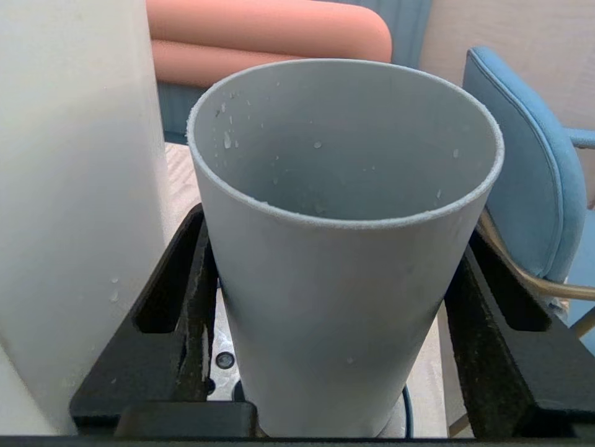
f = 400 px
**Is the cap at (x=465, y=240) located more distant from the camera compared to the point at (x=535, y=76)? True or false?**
I can't tell, because I don't see any cap.

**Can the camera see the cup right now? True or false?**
True.

